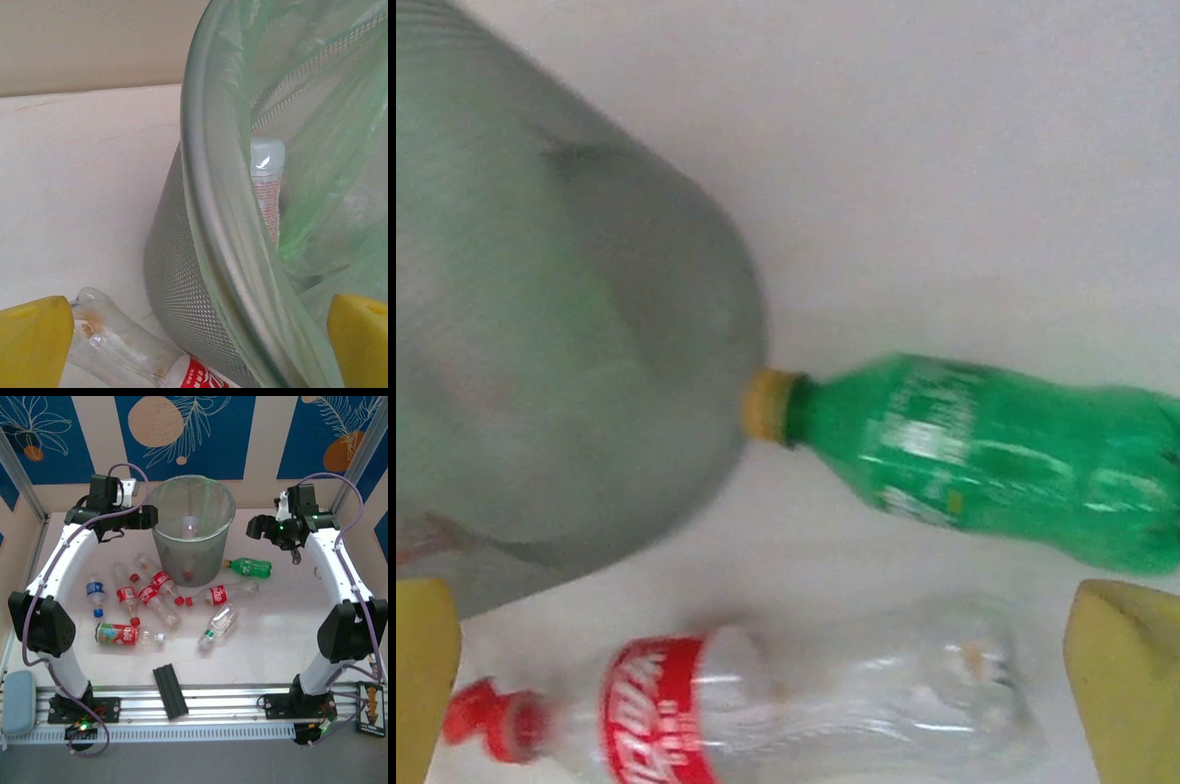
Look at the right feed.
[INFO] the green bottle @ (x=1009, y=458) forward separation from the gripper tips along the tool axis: 130 millimeters
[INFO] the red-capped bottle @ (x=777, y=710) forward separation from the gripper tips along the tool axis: 123 millimeters
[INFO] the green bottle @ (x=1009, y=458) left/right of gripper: right
